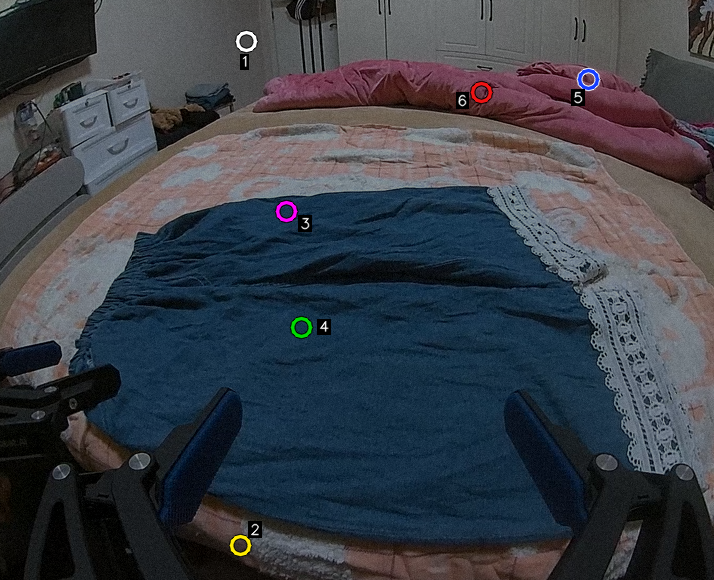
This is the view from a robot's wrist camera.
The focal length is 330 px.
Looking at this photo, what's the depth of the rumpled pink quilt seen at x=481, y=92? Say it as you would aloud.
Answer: eighty-three centimetres
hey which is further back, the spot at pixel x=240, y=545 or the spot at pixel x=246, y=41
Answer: the spot at pixel x=246, y=41
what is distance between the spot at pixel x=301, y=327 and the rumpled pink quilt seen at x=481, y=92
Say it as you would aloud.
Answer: ninety-eight centimetres
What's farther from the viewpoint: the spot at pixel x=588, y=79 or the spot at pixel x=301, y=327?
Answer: the spot at pixel x=588, y=79
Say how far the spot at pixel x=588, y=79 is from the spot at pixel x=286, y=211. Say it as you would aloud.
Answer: one hundred thirty-one centimetres
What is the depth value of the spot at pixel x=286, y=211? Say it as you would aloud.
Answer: thirty-eight centimetres
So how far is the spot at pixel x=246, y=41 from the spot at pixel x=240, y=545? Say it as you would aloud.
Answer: three hundred sixty-one centimetres
